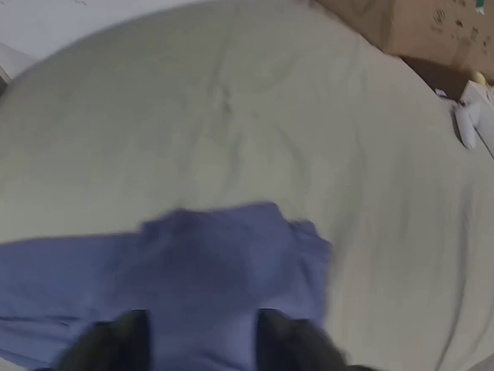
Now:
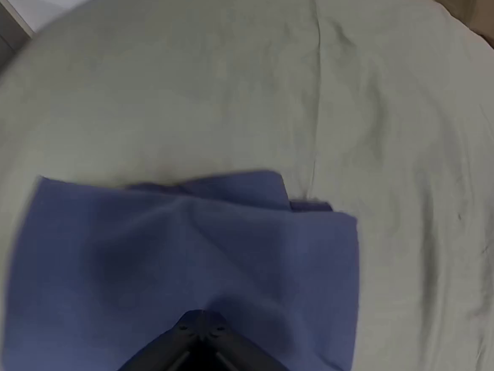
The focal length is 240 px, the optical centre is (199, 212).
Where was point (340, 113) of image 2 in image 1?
[197, 172]
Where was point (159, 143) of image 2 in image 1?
[84, 200]
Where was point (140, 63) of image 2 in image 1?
[81, 135]
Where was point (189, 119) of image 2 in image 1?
[103, 183]
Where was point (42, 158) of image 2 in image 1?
[16, 206]
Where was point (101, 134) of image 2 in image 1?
[53, 192]
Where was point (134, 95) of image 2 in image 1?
[74, 163]
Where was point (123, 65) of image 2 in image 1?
[71, 135]
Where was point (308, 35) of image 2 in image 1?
[197, 105]
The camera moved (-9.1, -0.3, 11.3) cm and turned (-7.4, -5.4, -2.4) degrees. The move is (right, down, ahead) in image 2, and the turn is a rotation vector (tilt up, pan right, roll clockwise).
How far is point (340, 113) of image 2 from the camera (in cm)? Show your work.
Match in image 1: (197, 172)
Lens distortion: too large to triangulate
Estimated depth ≈ 16.9 cm
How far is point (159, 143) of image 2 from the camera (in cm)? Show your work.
Match in image 1: (84, 200)
Lens distortion: too large to triangulate
Estimated depth ≈ 20.1 cm
